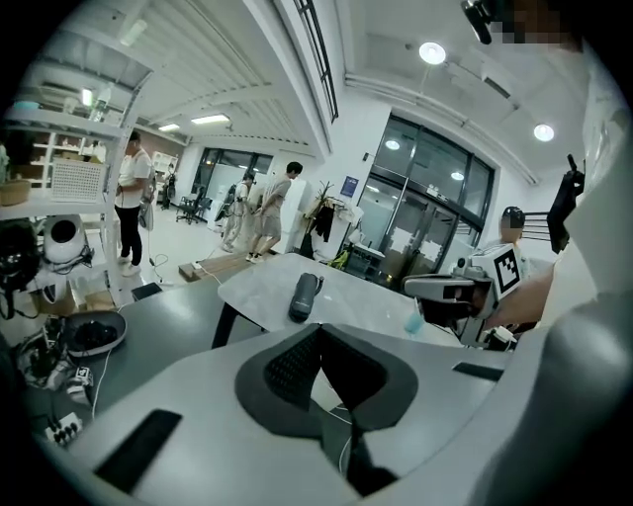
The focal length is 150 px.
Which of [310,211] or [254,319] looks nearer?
[254,319]

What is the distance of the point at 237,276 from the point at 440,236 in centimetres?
450.6

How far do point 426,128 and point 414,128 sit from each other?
0.36m

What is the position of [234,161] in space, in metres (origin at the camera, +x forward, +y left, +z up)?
(3.937, 2.660, 2.858)

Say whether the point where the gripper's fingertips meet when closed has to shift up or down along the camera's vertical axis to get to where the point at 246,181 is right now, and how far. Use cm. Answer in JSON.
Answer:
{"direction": "up", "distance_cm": 155.4}

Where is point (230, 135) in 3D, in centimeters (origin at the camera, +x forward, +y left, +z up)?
(329.6, 254.4, 335.4)

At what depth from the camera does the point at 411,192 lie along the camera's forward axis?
327.6cm

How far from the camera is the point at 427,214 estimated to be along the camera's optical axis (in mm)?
3279

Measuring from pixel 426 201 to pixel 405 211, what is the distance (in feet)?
2.23

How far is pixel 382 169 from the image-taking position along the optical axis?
10.562 ft

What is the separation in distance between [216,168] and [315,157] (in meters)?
3.47

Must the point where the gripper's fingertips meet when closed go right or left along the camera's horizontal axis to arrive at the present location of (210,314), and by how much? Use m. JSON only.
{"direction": "left", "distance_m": 0.883}

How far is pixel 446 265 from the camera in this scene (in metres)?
3.32

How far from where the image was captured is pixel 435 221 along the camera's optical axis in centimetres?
326.7

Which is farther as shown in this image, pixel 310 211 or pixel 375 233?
pixel 375 233

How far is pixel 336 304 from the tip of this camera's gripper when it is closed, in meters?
0.42

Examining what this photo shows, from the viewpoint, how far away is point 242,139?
3390 mm

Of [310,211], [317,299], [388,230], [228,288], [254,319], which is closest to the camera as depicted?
[254,319]

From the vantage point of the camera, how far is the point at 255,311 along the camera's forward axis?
32.7 cm

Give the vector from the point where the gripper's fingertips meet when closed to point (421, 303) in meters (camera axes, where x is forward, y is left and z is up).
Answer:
(0.115, -0.172, -0.038)

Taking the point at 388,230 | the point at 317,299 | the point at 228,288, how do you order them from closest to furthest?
the point at 228,288 < the point at 317,299 < the point at 388,230

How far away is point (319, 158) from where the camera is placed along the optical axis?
321.6cm

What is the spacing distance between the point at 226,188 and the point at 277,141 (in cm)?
197.1

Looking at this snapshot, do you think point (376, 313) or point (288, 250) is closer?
point (376, 313)

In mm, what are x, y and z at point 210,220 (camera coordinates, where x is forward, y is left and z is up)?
(3618, 3061, 870)

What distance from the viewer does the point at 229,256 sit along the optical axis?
100.72 inches

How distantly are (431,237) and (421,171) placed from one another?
5.643ft
